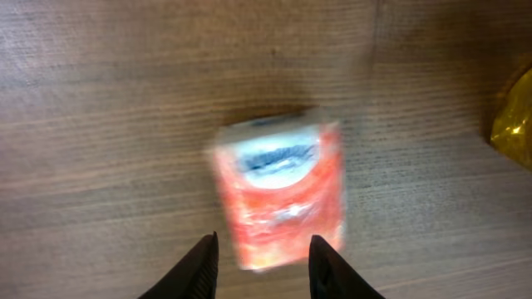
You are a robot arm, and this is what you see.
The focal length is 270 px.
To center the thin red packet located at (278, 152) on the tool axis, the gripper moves 0.006m to the right and 0.021m up.
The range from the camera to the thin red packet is 0.117m.
